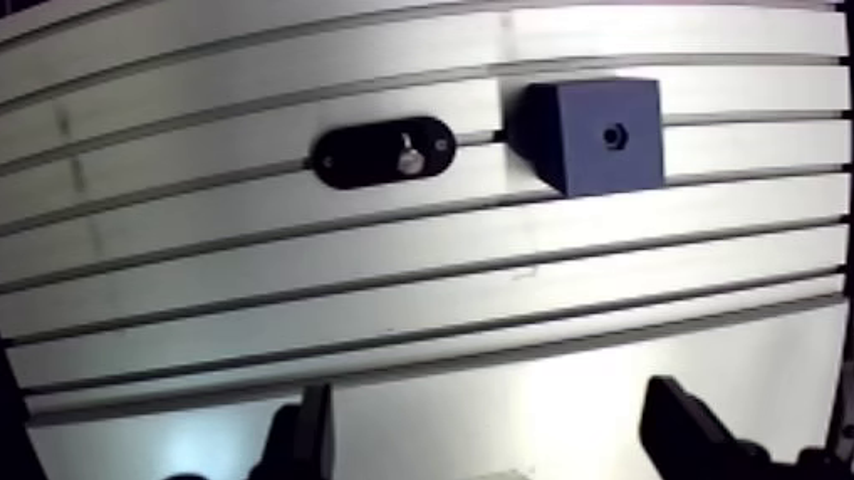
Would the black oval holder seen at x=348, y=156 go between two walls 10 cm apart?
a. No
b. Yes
b.
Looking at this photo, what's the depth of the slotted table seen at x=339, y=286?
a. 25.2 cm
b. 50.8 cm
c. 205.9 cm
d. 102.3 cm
b.
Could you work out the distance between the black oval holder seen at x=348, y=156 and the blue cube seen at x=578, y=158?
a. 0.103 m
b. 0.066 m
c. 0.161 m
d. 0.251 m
c.
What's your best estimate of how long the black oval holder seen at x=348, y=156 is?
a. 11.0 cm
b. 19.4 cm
a.
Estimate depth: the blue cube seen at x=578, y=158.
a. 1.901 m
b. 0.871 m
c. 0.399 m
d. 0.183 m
c.
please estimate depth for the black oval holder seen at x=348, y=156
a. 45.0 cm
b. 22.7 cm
a.
